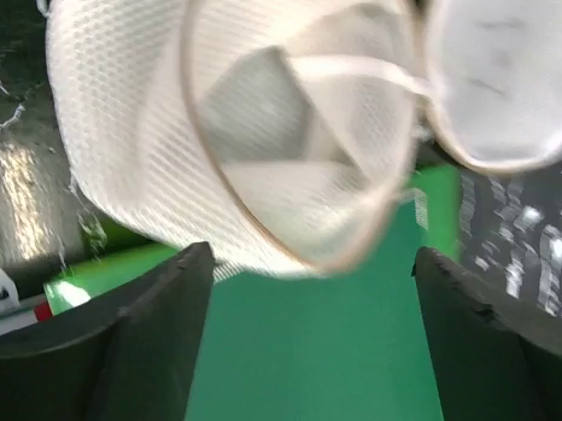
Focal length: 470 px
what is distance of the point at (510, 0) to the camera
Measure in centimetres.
29.6
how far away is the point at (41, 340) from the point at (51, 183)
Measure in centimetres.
19.2
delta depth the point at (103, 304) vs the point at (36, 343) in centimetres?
2.2
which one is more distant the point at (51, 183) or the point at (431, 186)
point at (431, 186)
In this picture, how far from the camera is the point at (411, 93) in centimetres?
27.3
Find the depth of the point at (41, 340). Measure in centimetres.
7.7
